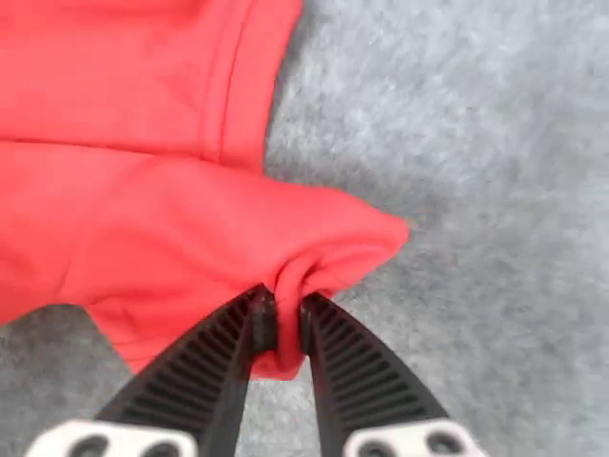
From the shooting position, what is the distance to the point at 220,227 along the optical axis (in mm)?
147

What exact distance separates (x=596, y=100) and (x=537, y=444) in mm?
171

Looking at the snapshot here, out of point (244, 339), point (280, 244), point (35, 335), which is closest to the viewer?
point (244, 339)

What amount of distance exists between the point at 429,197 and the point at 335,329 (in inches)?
4.18

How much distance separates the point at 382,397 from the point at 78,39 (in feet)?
0.53

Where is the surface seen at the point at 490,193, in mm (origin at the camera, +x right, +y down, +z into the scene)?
(88, -15, 200)

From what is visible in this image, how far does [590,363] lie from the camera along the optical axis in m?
0.21

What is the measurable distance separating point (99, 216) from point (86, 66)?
0.06m

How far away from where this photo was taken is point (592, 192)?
0.667 ft

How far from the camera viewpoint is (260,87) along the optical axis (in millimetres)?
162

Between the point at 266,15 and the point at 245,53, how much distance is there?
1.6 centimetres

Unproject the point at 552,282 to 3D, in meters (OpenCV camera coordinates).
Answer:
(0.120, 0.027, 0.207)

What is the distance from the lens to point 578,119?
199 mm

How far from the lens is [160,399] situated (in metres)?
0.09

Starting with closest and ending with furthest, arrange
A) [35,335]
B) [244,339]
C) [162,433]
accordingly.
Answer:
[162,433], [244,339], [35,335]

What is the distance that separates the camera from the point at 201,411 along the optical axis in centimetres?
8.4

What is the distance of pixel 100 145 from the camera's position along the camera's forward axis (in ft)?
0.55

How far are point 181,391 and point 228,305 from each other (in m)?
0.04

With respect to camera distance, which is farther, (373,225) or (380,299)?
(380,299)

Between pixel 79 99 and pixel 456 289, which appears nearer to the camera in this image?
pixel 79 99

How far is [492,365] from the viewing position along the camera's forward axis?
0.693ft

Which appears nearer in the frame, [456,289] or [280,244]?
[280,244]

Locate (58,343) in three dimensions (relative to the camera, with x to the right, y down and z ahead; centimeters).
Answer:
(-10.8, 5.3, 19.4)
